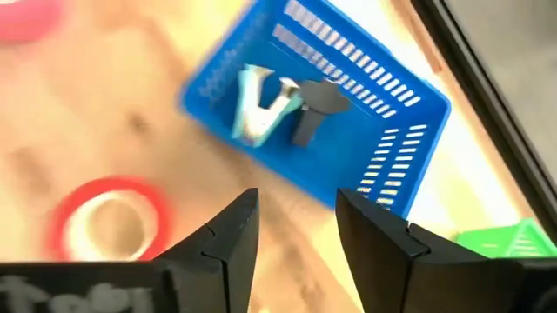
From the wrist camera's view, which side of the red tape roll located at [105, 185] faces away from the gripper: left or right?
left

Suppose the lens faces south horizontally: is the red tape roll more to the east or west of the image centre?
east

